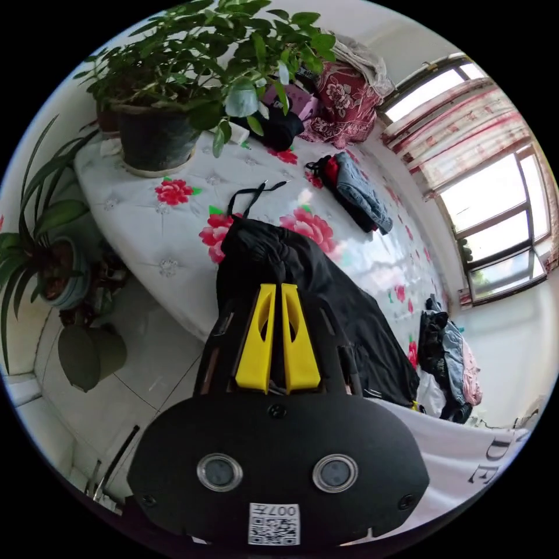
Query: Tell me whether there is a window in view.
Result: Yes, on the right
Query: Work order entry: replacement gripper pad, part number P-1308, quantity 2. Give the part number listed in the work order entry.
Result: The part number listed is P-1308.
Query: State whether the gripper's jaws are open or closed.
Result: Closed, or very nearly so
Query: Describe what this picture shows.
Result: A fisheye view from a gripper with yellow fingers shows a room with a floral-covered surface holding a potted plant and some clothes or fabric items, with another plant on the left and a curtained window on the right.
Query: What is the depth separation between the point at (293, 197) and the point at (409, 316), the farther of the two?
Result: 9.6 inches
